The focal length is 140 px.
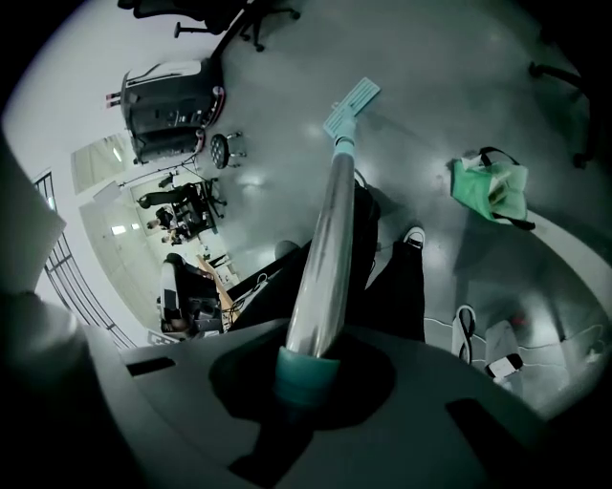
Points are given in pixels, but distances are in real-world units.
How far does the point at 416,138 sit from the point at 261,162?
44.69 inches

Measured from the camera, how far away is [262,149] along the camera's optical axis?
1057 millimetres

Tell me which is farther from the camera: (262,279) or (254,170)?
(254,170)

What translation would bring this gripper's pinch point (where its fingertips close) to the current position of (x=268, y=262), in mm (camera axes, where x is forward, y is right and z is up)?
(1745, -481, -158)

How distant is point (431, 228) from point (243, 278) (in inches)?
133.90

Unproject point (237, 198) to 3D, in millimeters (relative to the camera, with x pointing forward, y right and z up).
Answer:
(1666, -852, 605)

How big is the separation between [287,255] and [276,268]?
0.15 metres

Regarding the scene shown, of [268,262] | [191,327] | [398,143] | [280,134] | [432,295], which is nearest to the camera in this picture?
[191,327]

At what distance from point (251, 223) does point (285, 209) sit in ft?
2.32

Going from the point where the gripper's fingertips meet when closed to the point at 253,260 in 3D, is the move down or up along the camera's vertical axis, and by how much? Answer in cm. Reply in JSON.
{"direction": "down", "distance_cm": 16.8}

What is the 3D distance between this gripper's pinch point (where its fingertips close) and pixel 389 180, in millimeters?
777

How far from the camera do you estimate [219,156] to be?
3.646ft

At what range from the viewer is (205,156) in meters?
1.84

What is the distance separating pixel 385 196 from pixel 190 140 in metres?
2.66

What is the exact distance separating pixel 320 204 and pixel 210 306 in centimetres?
87.1

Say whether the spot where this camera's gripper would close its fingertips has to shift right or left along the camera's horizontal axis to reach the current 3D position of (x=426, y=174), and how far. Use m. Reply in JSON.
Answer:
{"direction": "right", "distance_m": 0.560}

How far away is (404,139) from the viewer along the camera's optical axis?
498 millimetres

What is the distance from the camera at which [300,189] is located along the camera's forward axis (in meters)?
1.01

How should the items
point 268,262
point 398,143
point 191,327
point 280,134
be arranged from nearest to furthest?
point 191,327
point 398,143
point 280,134
point 268,262

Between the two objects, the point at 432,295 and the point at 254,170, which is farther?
the point at 254,170

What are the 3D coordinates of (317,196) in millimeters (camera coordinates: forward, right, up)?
(942, 85, 338)

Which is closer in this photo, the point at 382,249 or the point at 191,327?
the point at 191,327

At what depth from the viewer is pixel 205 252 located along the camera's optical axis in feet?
22.48

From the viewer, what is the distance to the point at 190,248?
6625 millimetres

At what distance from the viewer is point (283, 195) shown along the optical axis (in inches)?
45.07

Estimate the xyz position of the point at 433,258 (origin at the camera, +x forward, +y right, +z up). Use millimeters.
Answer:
(623, 689, -66)

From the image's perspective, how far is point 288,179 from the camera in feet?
3.39
